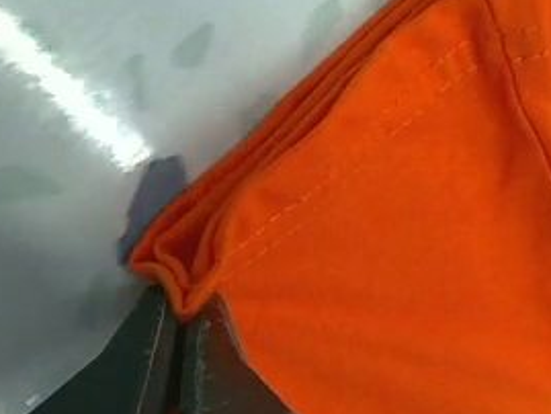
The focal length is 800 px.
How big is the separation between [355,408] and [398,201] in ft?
0.15

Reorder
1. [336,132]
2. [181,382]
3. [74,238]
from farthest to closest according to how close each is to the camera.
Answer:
[336,132] > [74,238] > [181,382]

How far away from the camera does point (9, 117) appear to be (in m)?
0.13

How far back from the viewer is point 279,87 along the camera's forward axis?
15.8cm

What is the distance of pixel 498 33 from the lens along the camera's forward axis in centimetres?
17.6

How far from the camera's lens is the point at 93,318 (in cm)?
14.9

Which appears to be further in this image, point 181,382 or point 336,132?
point 336,132

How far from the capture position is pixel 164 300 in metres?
0.14

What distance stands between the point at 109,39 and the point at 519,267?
11.0 centimetres

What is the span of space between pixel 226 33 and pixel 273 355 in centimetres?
6.6

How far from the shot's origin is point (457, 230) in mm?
183

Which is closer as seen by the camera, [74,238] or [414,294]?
[74,238]

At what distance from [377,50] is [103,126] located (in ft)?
0.19

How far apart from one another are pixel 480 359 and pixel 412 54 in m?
0.07

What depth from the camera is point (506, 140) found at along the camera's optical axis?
0.18 meters

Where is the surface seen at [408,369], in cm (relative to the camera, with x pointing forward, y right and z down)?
(18.3, 3.0, 3.6)

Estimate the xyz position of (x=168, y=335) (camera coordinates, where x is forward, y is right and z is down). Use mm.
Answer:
(120, -16, 19)

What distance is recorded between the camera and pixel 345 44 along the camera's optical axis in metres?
0.16

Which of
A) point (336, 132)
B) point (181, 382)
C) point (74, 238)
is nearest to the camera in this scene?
point (181, 382)

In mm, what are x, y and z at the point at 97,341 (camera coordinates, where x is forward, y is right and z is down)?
(151, -34, 25)

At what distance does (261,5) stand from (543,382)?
0.384 feet

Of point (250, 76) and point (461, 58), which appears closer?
point (250, 76)

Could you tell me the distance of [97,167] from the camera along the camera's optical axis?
14.3 centimetres
